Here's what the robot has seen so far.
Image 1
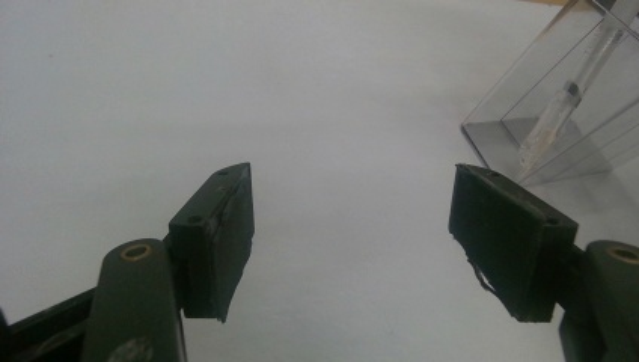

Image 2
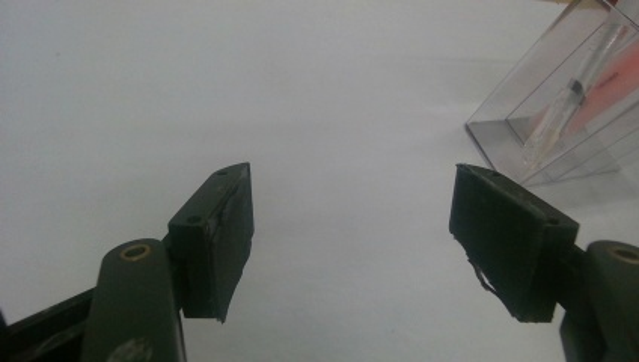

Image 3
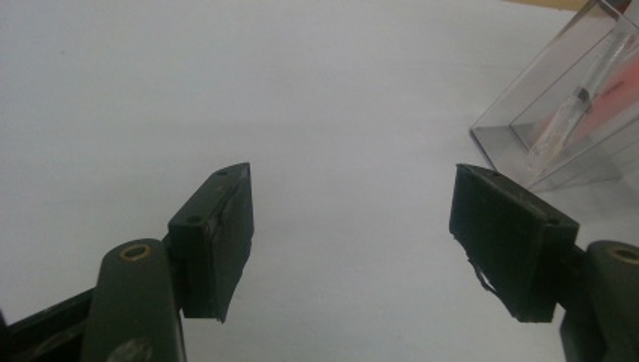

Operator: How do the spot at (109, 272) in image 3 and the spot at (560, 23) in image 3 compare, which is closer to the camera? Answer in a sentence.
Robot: The spot at (109, 272) in image 3 is the nearer one.
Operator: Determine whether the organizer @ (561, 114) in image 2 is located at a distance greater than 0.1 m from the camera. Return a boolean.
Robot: True
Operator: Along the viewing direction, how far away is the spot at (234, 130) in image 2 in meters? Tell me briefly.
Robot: Maybe 0.185 m.
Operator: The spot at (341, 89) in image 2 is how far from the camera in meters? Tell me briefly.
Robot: Maybe 0.227 m.
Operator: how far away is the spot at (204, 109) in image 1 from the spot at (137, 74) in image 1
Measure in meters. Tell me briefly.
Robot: Approximately 0.044 m.
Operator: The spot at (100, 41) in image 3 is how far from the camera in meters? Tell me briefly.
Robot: About 0.193 m from the camera.
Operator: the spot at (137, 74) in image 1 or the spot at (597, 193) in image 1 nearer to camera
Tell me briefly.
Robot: Going with the spot at (137, 74) in image 1.
